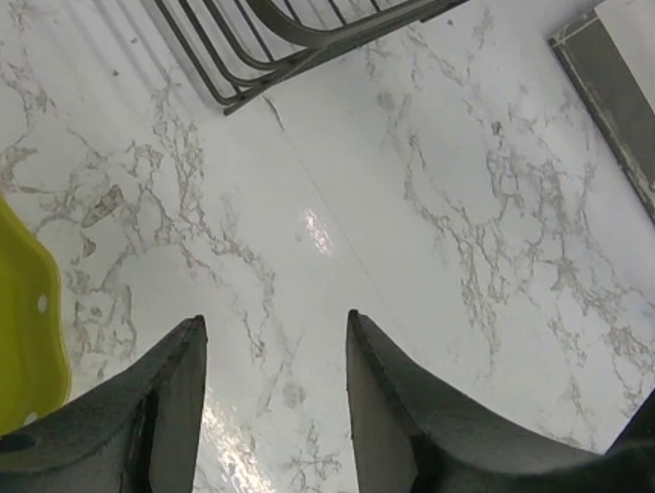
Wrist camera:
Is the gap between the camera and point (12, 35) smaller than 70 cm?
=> Yep
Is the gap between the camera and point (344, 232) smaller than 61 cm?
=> Yep
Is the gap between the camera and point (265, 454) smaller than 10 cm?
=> Nope
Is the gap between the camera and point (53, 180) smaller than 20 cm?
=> Nope
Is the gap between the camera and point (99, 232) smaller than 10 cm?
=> Nope
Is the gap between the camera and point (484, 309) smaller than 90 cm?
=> Yep
